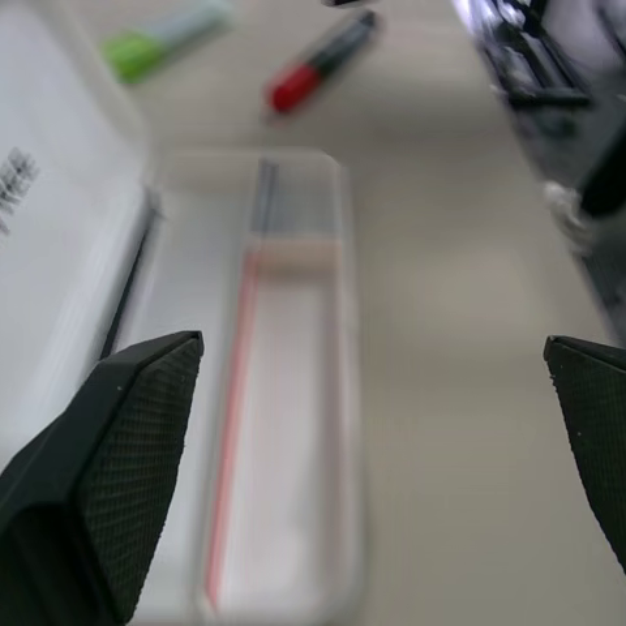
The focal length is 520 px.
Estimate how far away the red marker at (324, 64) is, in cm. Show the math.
Real size ≈ 2.0 cm
Endpoints: (311, 49), (334, 74)
Size in the image = √((334 - 311)² + (74 - 49)²) = 34 px
Depth = focal length · real size / size in the image = 520 · 2.0 / 34 = 30.6 cm
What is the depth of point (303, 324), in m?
0.198
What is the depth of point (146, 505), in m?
0.073
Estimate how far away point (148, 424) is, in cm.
7.5
